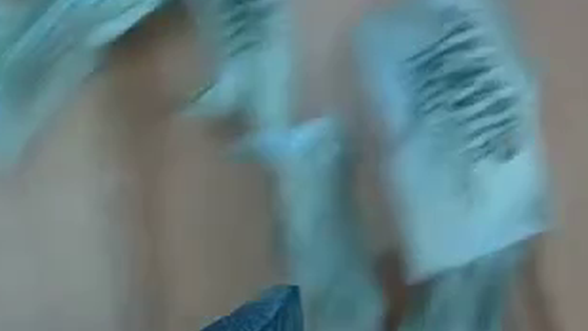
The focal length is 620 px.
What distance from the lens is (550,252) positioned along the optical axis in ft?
0.386

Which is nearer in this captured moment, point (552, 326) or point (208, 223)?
point (552, 326)

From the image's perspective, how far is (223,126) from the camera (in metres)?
0.140

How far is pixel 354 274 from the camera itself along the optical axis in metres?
0.127

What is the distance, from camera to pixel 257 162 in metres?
0.137

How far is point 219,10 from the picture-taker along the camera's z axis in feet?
0.454

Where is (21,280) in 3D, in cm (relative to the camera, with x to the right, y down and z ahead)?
(-5.8, 2.6, 14.9)

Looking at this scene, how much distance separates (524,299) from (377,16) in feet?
0.221

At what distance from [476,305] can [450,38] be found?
0.179 ft

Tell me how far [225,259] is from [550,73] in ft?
0.260

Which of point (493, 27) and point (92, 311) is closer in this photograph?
point (493, 27)

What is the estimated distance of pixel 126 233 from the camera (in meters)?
0.144

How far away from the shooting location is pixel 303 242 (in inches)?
5.16

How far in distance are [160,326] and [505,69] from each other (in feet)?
0.297

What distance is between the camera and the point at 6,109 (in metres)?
0.145

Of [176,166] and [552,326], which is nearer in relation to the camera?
[552,326]

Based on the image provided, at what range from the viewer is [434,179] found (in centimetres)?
12.2

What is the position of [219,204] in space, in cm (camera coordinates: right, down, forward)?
(-1.5, 0.9, 13.9)

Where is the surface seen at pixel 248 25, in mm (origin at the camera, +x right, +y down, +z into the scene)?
(-9, -29, 134)

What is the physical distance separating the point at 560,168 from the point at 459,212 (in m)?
0.023
